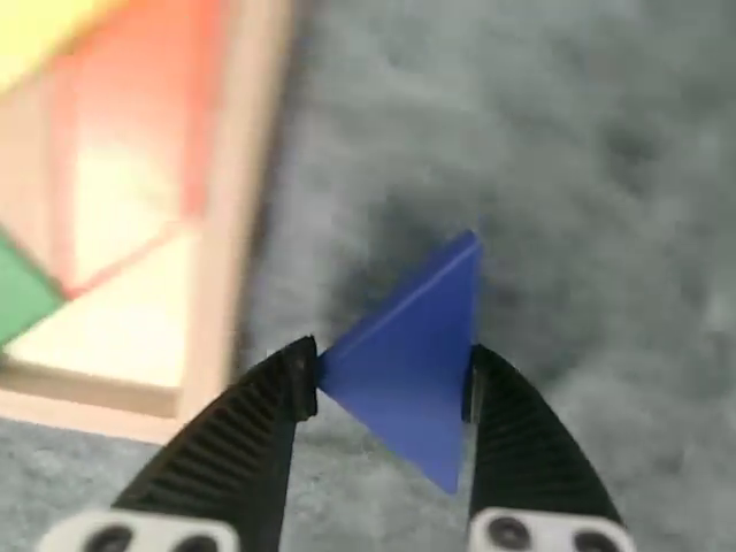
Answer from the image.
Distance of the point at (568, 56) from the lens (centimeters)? 9.8
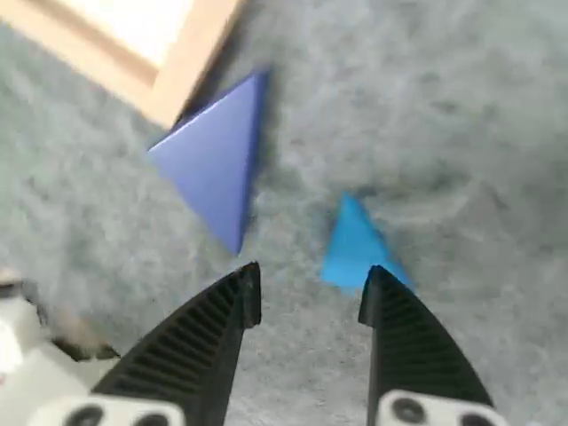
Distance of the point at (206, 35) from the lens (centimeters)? 10.6
